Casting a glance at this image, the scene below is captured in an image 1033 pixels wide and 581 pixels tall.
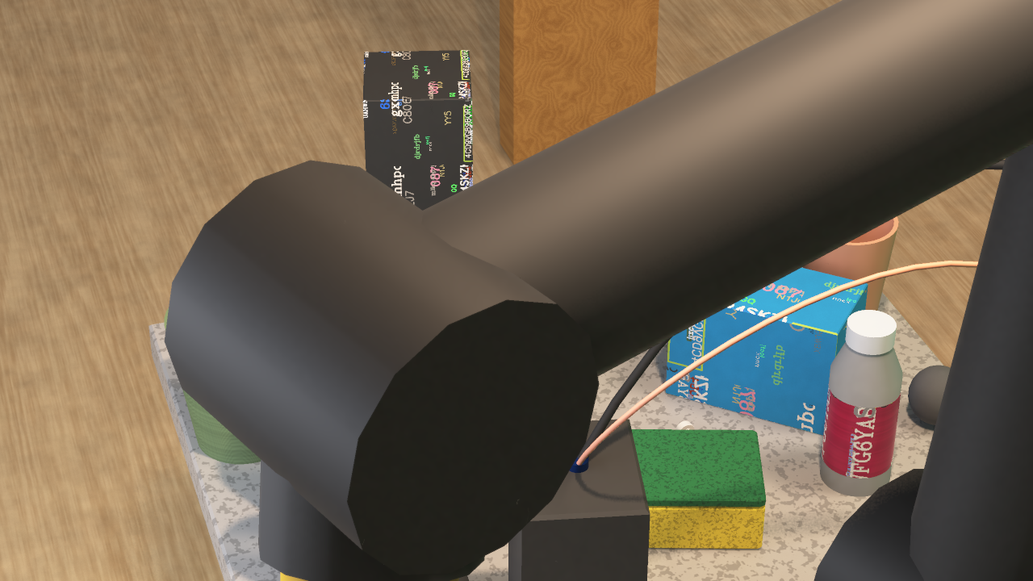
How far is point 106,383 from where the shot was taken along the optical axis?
8.442ft

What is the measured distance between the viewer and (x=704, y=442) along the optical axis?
135.8 centimetres

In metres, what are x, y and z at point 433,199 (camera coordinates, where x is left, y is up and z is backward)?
(0.055, 0.060, -1.433)

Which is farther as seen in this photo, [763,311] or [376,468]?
[763,311]

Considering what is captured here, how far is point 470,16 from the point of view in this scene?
3.38 m

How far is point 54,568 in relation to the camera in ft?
7.54

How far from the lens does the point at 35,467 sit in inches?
96.05

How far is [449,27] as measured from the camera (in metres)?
3.35

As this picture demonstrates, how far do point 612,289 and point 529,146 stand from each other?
88.43 inches

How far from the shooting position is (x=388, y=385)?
2.263ft

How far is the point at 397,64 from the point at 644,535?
421mm

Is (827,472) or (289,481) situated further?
(827,472)

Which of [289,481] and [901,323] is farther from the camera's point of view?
[901,323]

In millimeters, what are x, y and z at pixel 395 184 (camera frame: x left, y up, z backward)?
(80, 70, -1425)

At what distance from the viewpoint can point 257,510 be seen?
1365 mm

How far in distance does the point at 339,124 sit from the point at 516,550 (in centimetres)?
195.6

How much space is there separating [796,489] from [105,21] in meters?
2.21
